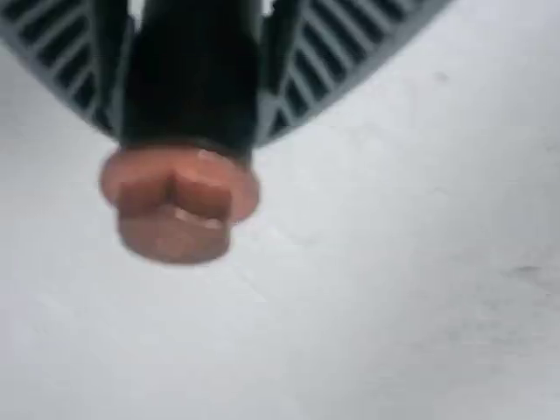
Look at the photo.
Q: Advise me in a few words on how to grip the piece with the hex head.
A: Grip it across opposite flat sides.
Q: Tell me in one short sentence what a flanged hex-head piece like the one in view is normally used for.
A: It is normally used to fasten parts together, with its hex head turned by a wrench or socket.
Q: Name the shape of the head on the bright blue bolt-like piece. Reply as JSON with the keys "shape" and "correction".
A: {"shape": "hexagonal", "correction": "The bolt-like piece is orange-red, not bright blue."}
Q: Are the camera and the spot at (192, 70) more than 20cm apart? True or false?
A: false
